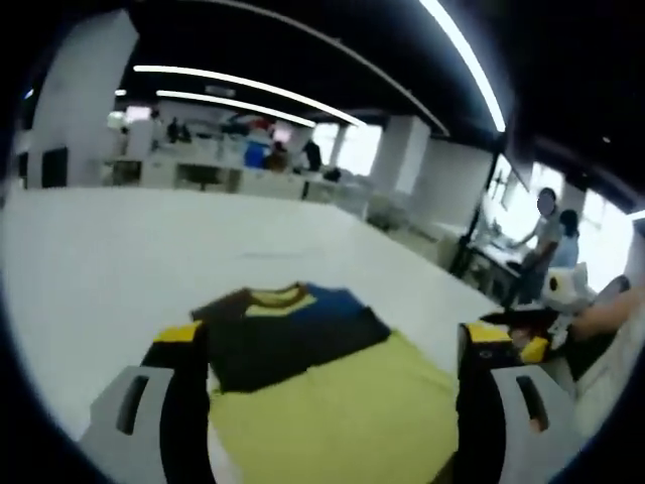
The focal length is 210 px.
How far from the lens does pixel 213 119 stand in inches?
219.07

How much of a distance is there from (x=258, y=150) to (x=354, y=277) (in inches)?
88.26

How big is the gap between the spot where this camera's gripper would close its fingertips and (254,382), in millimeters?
182

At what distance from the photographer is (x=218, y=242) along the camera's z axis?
52.0 centimetres

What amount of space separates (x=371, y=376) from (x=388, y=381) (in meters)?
0.030

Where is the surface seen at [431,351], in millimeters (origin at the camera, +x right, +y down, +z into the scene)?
(199, 227, 344)

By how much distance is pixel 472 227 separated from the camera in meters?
0.886

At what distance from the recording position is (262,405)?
183mm

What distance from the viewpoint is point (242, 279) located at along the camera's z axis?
1.354 feet

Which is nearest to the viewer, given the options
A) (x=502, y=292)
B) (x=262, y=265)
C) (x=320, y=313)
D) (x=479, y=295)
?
(x=320, y=313)

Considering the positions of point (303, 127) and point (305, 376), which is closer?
point (305, 376)

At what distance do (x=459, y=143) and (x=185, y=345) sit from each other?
5702mm

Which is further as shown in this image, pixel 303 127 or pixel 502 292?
pixel 303 127

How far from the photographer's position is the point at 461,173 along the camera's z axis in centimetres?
422.8

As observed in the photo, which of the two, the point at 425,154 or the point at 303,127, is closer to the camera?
the point at 425,154

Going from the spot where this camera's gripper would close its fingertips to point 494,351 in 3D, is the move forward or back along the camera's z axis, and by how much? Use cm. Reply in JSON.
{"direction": "back", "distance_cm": 6.2}

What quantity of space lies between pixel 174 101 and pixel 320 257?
775.7 centimetres

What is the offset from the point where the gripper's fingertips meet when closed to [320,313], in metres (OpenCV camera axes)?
(-0.016, 0.093, 0.258)

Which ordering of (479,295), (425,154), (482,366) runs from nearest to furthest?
(482,366), (479,295), (425,154)

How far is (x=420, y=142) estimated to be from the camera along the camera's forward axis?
415.2cm

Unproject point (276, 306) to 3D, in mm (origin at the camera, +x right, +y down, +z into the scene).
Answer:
(-98, 127, 366)

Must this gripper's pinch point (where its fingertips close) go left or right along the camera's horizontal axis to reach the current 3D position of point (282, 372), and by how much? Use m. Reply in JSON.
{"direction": "left", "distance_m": 0.062}

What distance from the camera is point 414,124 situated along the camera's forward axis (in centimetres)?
385.9

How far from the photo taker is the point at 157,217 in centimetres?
51.7

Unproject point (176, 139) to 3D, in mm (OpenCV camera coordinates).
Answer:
(-4428, -2768, 4515)

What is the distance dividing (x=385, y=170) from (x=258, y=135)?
4.774 m

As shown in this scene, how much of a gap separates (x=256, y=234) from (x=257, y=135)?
23.794 feet
